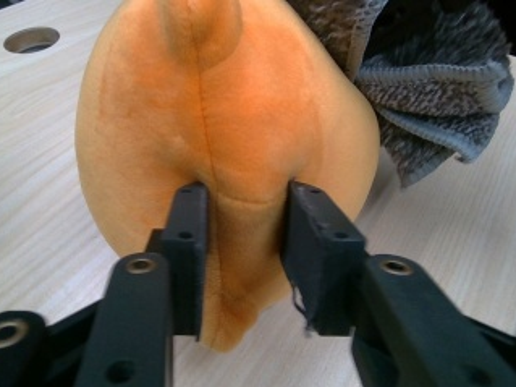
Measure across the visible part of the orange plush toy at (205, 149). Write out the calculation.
Physical size ≈ 9.6 cm
Edge pixels: (109, 241), (318, 43)
Size in pixels = √((318 - 109)² + (241 - 43)²) = 288 px
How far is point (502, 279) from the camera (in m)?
0.172
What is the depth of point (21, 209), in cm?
19.8
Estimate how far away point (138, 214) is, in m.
0.111
